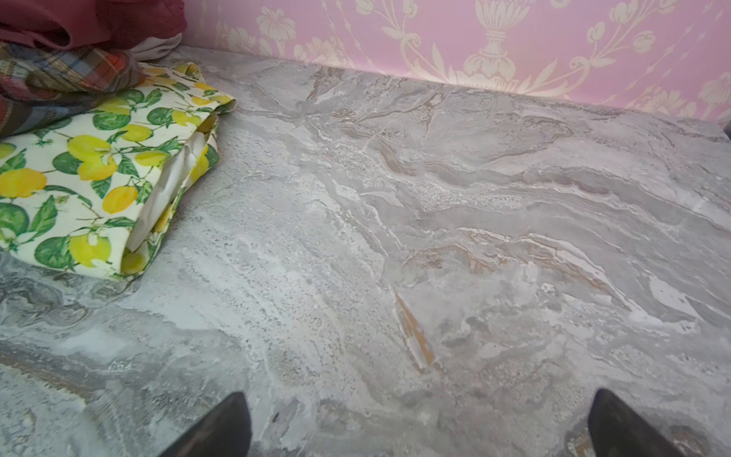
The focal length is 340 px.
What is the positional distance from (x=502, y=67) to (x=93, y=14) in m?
0.384

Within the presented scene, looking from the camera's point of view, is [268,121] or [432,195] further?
[268,121]

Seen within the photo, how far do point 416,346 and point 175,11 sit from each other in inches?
11.69

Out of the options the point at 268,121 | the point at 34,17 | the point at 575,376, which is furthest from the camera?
the point at 268,121

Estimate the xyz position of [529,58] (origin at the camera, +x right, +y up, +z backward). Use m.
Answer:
(0.199, 0.194, -0.386)

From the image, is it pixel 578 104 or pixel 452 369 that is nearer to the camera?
pixel 452 369

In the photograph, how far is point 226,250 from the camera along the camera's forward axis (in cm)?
26.7

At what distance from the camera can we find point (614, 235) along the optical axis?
0.256 m

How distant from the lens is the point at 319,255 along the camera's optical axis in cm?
26.0

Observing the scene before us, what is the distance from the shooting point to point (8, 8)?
9.14 inches

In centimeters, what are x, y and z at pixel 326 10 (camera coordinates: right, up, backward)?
(-4.5, 24.8, -41.9)

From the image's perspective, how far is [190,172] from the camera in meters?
0.290

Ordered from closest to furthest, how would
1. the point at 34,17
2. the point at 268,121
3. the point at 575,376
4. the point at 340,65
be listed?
the point at 575,376 → the point at 34,17 → the point at 268,121 → the point at 340,65

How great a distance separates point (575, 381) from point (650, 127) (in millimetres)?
313

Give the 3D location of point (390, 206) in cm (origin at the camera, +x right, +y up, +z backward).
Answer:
(2.3, 1.8, -28.7)

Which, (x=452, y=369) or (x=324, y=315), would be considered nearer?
(x=452, y=369)

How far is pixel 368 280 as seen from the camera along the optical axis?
0.802ft

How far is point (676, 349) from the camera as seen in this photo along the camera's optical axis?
0.199 m

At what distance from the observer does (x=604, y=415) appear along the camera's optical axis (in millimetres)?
81

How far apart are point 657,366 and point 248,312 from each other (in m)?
0.260

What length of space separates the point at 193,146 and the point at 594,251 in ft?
1.102

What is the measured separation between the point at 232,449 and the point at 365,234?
0.608 feet

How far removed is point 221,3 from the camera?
1.492ft
